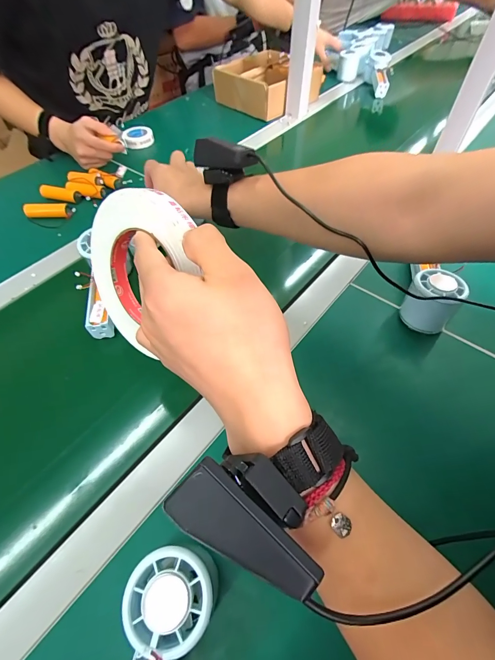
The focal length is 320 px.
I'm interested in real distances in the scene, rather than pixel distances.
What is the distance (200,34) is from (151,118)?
15.67 inches

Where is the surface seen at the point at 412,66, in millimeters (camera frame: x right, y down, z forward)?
(642, -1029, 1254)

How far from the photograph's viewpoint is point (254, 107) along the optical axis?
78.8 centimetres

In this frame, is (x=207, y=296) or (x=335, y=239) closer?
(x=207, y=296)

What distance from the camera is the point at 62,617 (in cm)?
25.0

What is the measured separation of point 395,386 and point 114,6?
3.298 ft

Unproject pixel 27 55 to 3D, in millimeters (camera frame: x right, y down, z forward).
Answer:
(-423, -528, 619)

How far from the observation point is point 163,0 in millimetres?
751

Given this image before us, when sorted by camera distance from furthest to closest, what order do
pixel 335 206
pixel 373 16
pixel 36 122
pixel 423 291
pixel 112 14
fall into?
pixel 373 16 → pixel 112 14 → pixel 36 122 → pixel 423 291 → pixel 335 206

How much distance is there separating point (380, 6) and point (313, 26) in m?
1.037

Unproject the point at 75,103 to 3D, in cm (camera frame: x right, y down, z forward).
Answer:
(-37.9, -49.8, 70.8)

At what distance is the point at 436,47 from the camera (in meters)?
1.242

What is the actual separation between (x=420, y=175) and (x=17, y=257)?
0.599 metres

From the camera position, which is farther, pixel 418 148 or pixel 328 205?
pixel 418 148

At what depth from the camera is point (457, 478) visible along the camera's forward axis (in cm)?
30.0

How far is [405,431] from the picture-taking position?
343 mm

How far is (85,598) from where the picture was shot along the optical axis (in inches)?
10.12

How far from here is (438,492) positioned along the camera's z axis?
289mm

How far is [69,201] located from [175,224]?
0.477m

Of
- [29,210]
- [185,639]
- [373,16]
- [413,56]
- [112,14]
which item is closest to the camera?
[185,639]

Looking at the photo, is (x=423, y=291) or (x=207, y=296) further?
(x=423, y=291)

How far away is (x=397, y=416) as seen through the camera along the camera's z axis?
1.166 ft

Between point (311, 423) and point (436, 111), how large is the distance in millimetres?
2056
